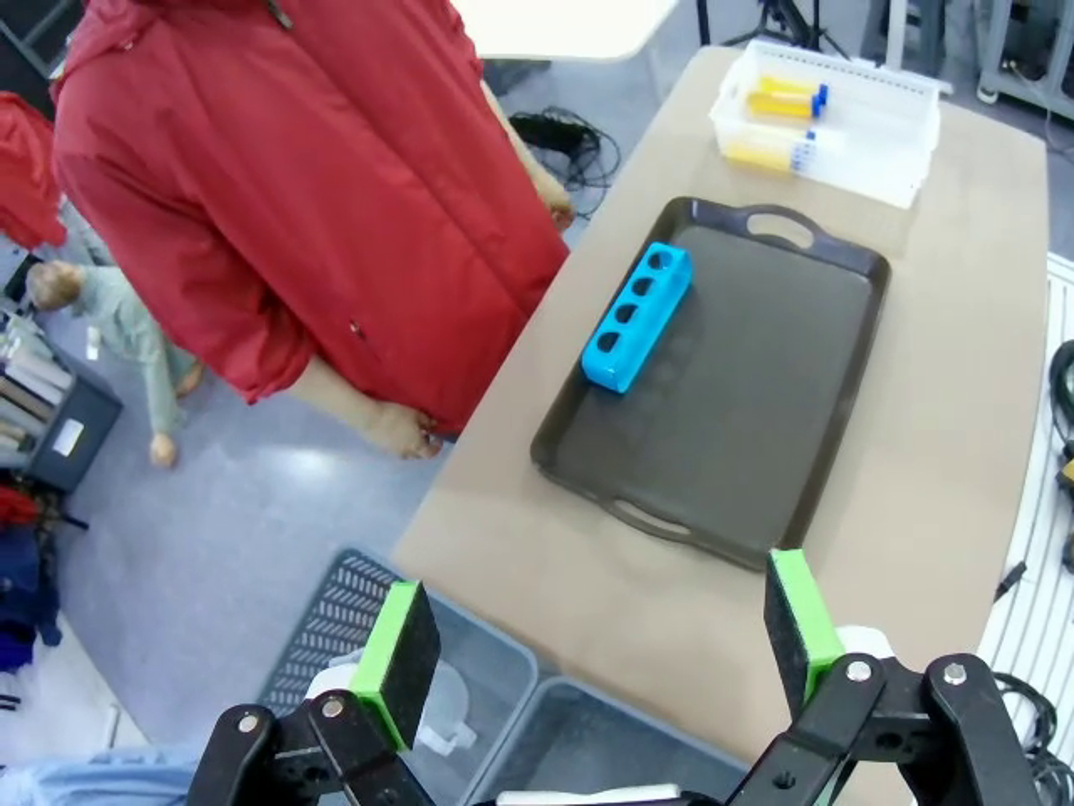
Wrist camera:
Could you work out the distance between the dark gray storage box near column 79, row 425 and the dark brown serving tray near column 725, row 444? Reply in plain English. roughly 105.3 inches
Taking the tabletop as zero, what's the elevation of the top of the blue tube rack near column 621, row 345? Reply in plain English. It reaches 2.5 inches.
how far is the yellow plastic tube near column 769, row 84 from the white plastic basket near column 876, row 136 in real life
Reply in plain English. It comes to 6.9 inches.
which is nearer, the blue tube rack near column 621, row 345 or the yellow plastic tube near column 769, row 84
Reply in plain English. The blue tube rack is the nearer one.
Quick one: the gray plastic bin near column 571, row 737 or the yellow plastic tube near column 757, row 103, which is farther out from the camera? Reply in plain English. I'd go with the yellow plastic tube.
